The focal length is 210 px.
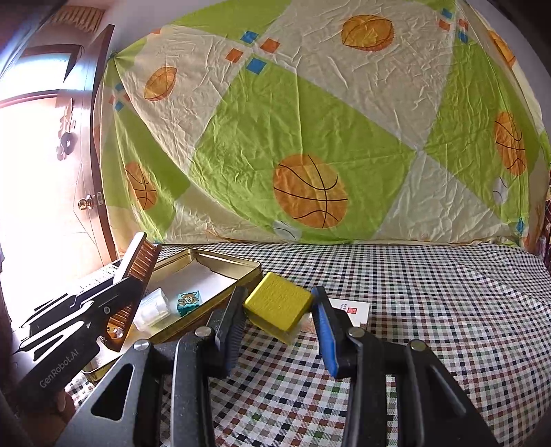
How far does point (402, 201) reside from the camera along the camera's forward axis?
1.224 ft

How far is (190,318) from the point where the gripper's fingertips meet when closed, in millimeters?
129

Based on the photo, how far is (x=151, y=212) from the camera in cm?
56.0

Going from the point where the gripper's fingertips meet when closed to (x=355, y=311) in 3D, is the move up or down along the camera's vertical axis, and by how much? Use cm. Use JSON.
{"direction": "down", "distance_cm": 4.8}

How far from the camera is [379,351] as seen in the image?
0.062 meters

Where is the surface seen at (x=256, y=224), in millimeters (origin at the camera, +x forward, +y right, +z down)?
(507, -51, -29)

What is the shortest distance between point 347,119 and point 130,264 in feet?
1.369

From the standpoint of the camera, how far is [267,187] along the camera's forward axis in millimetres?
446

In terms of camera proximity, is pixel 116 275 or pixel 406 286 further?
pixel 406 286

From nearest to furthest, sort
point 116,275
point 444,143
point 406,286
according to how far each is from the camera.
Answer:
point 116,275, point 406,286, point 444,143

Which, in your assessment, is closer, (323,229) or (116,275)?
(116,275)

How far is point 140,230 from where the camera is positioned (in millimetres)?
628

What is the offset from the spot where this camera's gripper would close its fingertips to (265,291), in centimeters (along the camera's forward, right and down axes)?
(-2.6, -0.7, -0.9)

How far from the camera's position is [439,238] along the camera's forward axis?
0.368 metres

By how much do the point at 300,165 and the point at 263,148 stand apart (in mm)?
87

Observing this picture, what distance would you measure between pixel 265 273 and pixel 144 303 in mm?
219

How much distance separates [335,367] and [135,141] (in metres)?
0.728

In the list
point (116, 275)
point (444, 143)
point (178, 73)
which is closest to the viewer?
point (116, 275)

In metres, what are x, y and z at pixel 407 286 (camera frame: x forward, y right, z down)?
(0.278, 0.200, 0.078)

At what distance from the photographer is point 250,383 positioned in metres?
0.166

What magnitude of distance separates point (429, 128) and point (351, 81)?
185 mm

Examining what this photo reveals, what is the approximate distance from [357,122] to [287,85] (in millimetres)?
163

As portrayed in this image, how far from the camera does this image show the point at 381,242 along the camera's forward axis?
16.68 inches

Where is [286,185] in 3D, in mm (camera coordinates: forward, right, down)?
(432, 18, -107)

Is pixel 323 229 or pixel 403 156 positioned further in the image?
pixel 323 229

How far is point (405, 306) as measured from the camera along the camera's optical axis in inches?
9.35

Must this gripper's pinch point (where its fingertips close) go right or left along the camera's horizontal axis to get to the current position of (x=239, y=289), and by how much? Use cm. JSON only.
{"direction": "left", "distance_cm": 2.2}
